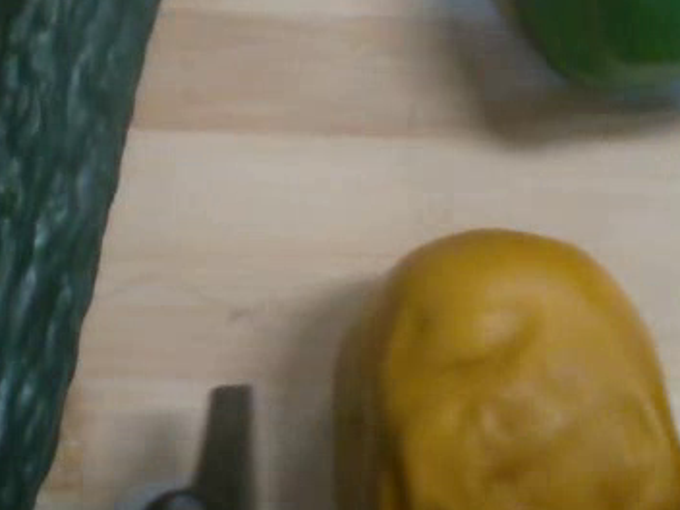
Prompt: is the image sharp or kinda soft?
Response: It's soft and a bit blurry, with little fine detail.

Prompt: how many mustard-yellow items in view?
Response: Just one

Prompt: In terms of depth, which comes first from the camera: the spot at (474, 454) or the spot at (194, 178)?
Response: the spot at (474, 454)

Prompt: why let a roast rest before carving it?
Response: Resting helps the meat hold on to its juices when it's sliced.

Prompt: Tell me how far into the scene the mustard-yellow potato at (514, 420) sits, measured from the camera. Give it in centimeters.
Response: about 15.9 centimetres

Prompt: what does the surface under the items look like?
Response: It looks like light, pale wood with visible grain bands.

